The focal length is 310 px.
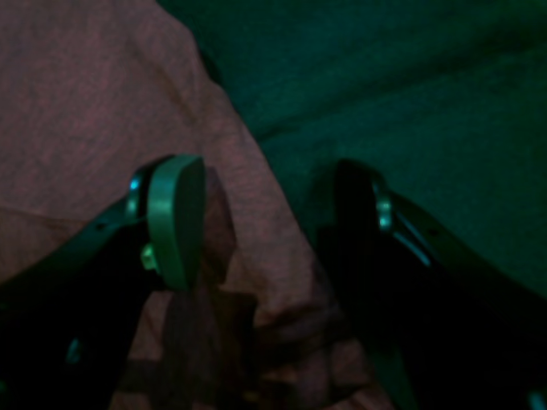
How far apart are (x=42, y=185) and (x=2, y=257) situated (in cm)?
3.3

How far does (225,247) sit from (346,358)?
0.183 ft

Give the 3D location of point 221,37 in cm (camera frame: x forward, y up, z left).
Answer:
(12.6, 6.8, 2.1)

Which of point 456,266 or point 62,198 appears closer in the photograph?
point 456,266

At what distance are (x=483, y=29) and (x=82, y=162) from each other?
16.1cm

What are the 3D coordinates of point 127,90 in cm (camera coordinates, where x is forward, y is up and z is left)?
(12.0, 4.4, 5.7)

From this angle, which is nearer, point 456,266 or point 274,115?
point 456,266

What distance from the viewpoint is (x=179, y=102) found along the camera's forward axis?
11.6 cm

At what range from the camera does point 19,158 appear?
0.121 metres

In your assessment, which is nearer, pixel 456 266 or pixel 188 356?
pixel 456 266

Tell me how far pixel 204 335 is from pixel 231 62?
105 millimetres

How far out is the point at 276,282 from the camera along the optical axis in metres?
0.106

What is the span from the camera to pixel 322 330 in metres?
0.106

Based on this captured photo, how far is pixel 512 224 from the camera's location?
0.382ft

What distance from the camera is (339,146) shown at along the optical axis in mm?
122

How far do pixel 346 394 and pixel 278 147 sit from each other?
0.298ft

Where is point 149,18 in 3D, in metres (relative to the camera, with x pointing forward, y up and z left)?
(0.127, 0.077, 0.051)

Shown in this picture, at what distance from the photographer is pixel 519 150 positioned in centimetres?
11.7

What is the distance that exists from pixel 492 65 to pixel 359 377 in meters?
0.123

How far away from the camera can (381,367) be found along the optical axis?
108mm

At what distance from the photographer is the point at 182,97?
4.56 inches
